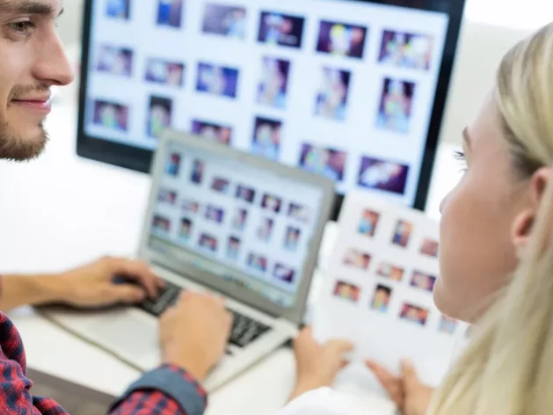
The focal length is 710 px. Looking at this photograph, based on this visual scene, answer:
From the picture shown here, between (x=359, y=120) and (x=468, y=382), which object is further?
(x=359, y=120)

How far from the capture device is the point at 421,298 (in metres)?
0.99

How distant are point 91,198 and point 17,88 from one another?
0.69m

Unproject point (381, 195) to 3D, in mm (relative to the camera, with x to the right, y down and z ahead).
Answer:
(166, -19, 1157)

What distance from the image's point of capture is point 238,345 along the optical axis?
1000 mm

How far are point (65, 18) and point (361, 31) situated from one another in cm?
113

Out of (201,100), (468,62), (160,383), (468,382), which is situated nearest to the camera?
(468,382)

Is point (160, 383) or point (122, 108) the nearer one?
point (160, 383)

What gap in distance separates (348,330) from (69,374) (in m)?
0.39

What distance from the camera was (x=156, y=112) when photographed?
4.11ft

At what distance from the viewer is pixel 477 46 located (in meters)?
1.73

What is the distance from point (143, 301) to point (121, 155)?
1.10ft

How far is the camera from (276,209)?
1.05 meters

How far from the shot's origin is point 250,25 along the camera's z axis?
1149 mm

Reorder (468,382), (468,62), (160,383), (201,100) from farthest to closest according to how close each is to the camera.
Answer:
(468,62) → (201,100) → (160,383) → (468,382)

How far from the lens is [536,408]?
1.80 feet

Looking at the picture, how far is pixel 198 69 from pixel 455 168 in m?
0.64

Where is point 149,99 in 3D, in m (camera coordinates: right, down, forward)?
(-0.23, -0.19, 1.25)

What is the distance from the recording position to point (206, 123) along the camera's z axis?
1.22 metres

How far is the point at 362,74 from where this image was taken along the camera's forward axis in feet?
3.62

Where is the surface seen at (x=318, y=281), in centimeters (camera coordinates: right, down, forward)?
(7, 13, 125)

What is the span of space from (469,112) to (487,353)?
4.09 ft
